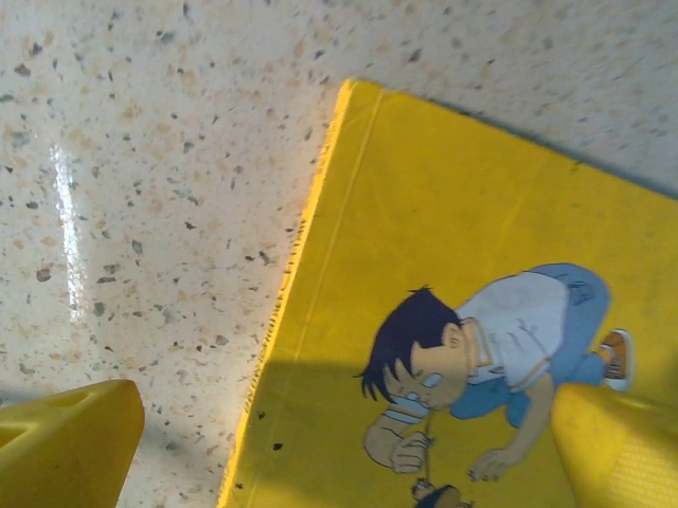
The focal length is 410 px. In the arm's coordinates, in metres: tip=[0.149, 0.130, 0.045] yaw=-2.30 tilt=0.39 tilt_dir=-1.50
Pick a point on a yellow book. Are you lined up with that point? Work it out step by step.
Yellow book: pixel (445, 266)
Spot straight below the gripper: (320, 357)
Error right in the picture ≈ 0.037 m
Error up in the picture ≈ 0.025 m
Picture right, in the arm's axes = (cos(yaw), sin(yaw)) = (cos(-2.30), sin(-2.30)) = (-0.666, -0.746)
Picture up, in the arm's axes = (-sin(yaw), cos(yaw)) = (0.746, -0.666)
Move = error right × picture right + error up × picture up = 0.037 × (-0.666, -0.746) + 0.025 × (0.746, -0.666) = (-0.006, -0.044) m
Goal = tip + move = (0.149, 0.130) + (-0.006, -0.044) = (0.143, 0.086) m
Distance to move = √((-0.006)² + (-0.044)²) = 0.044 m
Lined up (within 0.02 m)? 0.044 ≥ 0.02, so no
